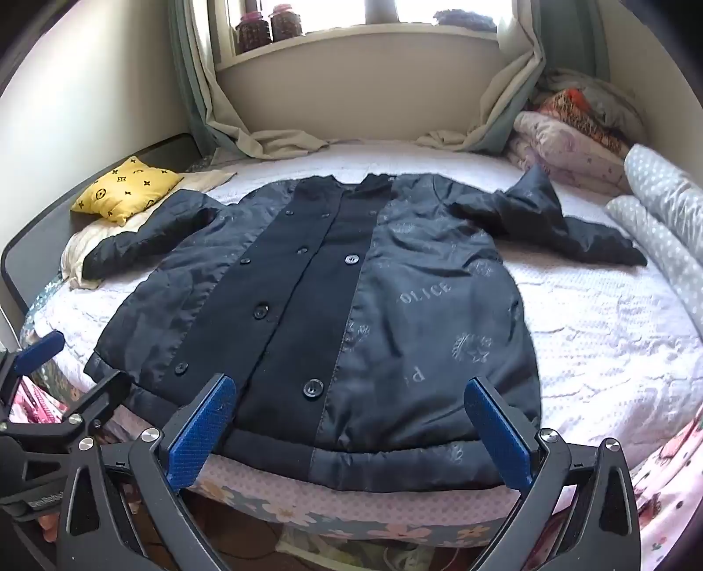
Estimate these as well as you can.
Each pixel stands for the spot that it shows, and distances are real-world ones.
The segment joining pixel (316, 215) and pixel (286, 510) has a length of 42.4cm.
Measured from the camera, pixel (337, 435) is 16.4cm away.
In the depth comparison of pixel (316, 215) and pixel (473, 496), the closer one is pixel (473, 496).
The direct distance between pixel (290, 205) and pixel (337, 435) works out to 44.3cm.
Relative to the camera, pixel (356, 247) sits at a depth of 34.1cm.
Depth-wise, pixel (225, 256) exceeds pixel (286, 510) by 19.6cm.
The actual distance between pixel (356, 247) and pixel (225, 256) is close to 18.6cm.
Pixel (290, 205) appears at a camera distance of 49.7cm.
